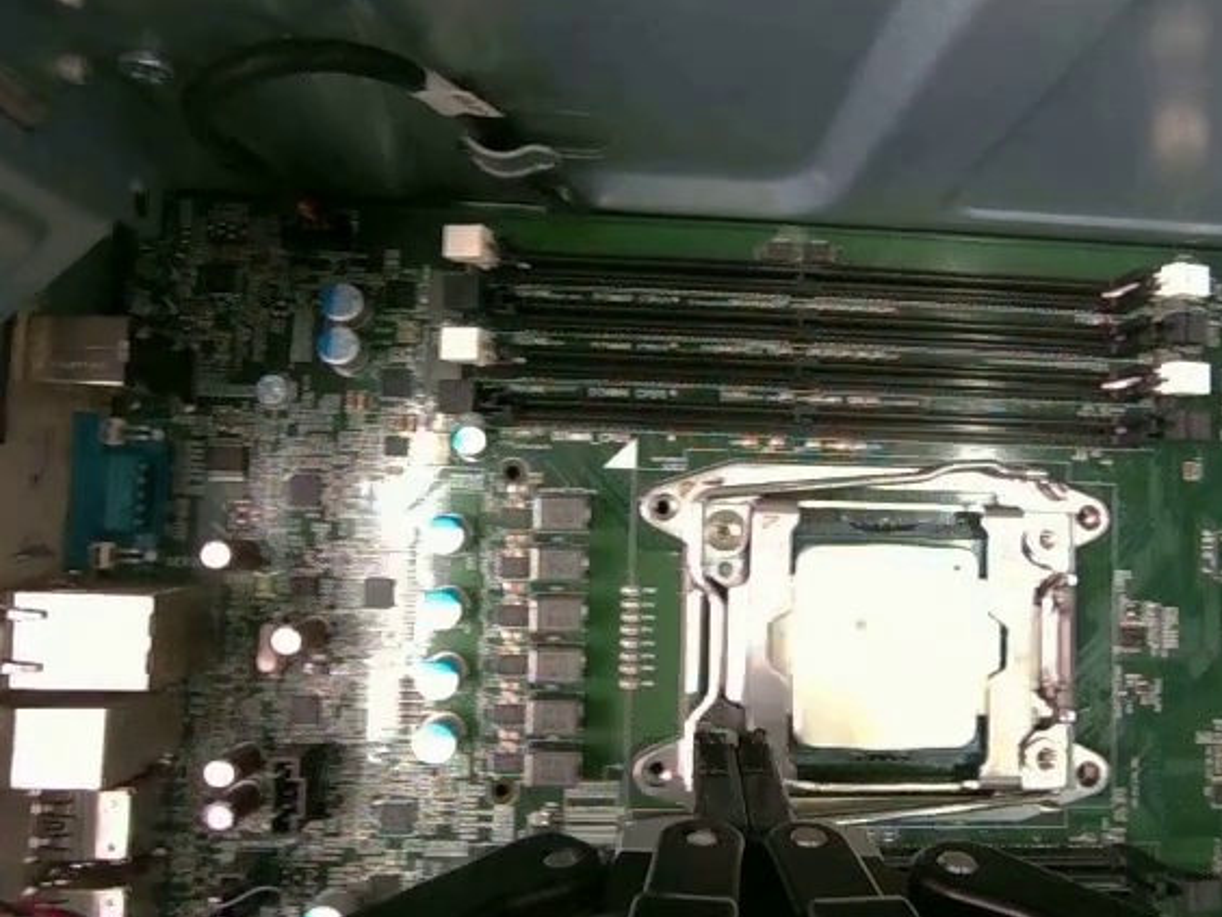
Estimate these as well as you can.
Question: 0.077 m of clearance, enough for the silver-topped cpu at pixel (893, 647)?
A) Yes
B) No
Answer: A

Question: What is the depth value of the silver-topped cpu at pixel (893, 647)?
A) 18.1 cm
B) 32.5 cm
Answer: A

